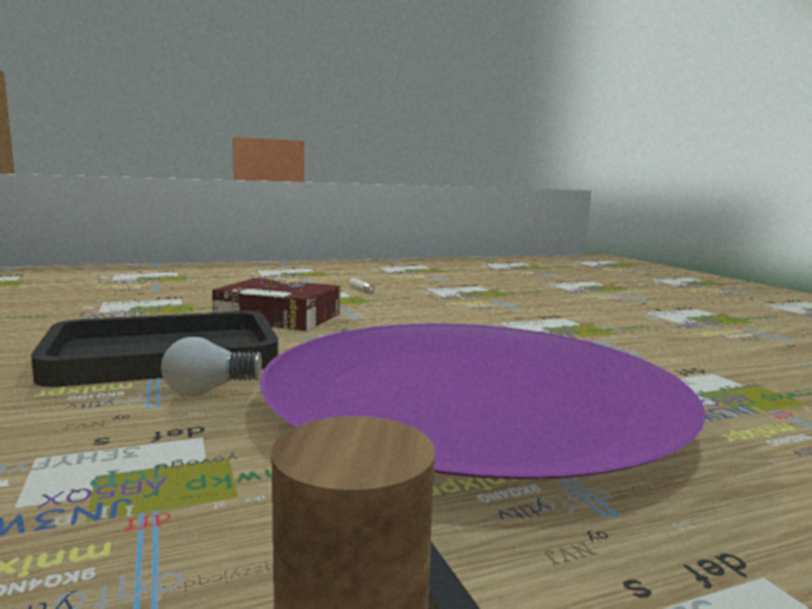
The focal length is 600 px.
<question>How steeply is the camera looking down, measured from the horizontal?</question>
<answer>12°</answer>
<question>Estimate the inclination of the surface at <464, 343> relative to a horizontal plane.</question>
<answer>19°</answer>
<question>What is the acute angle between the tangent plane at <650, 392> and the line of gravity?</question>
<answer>70°</answer>
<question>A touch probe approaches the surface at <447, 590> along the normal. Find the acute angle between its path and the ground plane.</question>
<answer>90°</answer>
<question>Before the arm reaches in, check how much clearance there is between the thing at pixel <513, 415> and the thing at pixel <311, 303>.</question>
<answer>7 cm</answer>
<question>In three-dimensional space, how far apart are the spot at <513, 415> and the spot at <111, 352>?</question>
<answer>28 cm</answer>
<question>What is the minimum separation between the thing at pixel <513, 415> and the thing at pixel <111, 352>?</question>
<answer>2 cm</answer>
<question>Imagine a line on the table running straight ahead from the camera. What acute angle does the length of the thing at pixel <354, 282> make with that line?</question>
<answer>32°</answer>
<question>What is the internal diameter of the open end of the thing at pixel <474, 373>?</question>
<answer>23 cm</answer>
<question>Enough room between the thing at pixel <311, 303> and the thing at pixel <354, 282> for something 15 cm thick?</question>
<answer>No</answer>
